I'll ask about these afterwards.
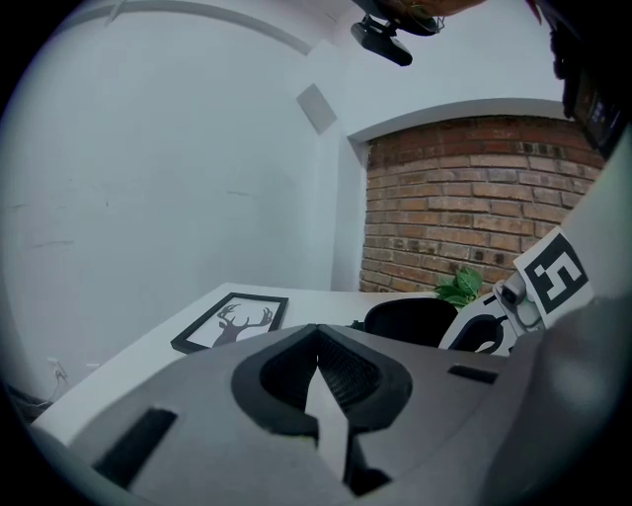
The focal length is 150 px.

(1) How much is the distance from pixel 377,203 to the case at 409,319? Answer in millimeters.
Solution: 604mm
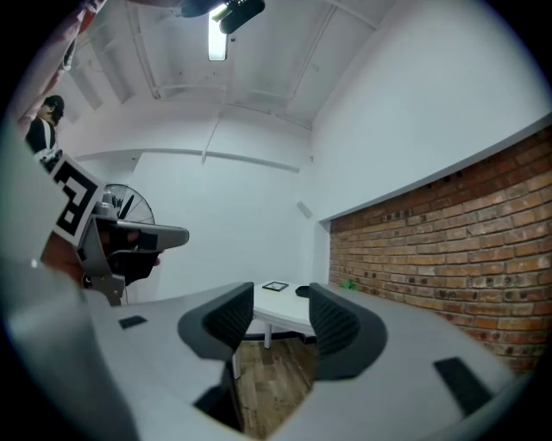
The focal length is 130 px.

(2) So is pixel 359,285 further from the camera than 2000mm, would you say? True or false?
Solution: false
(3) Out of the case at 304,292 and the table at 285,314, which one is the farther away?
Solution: the case
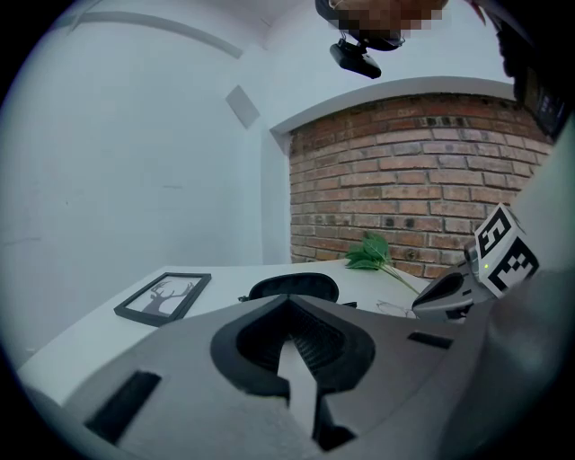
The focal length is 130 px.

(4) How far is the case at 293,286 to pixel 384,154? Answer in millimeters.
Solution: 602mm
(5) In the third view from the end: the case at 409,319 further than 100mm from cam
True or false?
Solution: true
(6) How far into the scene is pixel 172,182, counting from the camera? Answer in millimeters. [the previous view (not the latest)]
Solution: 1253mm
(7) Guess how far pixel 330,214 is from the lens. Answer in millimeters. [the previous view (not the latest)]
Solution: 1240mm
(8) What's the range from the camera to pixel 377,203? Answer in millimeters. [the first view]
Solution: 684mm
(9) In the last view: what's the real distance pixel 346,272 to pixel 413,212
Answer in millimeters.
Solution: 356mm
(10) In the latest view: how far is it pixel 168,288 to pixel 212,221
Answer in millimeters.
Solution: 416mm
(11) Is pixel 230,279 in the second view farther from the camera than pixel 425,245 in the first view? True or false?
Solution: true
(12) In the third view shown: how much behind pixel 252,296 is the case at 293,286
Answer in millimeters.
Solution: 35mm
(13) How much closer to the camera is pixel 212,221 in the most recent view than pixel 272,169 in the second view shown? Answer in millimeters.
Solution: 1026mm
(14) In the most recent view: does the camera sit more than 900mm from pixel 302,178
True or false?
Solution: false
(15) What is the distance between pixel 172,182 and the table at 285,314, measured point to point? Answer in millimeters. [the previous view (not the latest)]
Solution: 1747mm
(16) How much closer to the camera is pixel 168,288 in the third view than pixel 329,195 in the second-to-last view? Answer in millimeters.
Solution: 1037mm
